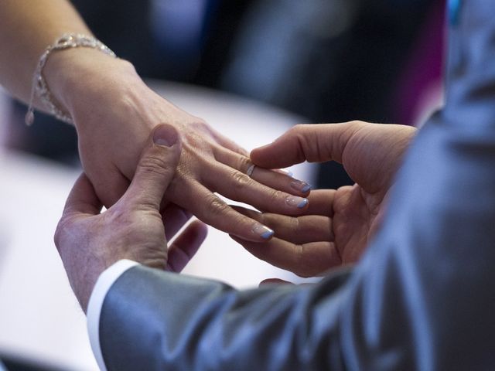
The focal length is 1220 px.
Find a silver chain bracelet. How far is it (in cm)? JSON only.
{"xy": [42, 82], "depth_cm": 74.6}
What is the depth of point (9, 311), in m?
0.871
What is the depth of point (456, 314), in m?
0.466
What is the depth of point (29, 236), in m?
0.901
